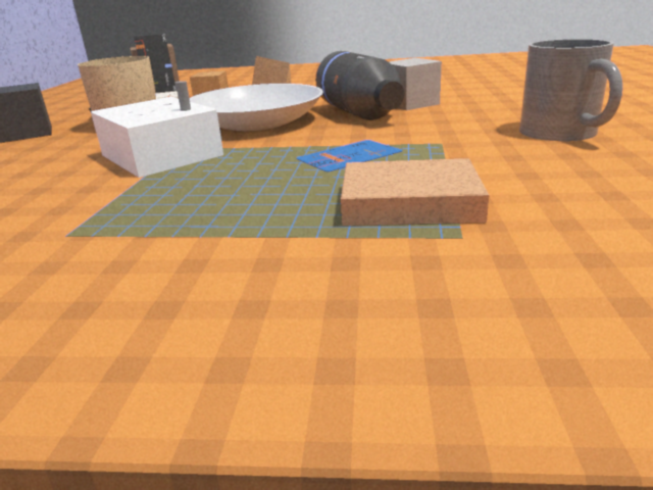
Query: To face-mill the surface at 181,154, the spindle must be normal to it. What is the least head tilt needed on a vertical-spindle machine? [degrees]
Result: 90
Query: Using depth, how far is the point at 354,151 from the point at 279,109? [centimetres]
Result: 10.9
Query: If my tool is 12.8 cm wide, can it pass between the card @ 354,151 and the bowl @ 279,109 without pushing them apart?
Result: No
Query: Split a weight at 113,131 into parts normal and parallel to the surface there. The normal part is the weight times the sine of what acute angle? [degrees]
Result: 0
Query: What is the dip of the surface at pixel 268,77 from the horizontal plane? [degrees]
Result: 72
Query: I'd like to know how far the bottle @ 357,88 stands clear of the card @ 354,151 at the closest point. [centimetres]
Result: 5.1
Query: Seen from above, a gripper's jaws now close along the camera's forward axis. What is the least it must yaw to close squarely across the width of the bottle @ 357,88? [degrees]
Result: 68
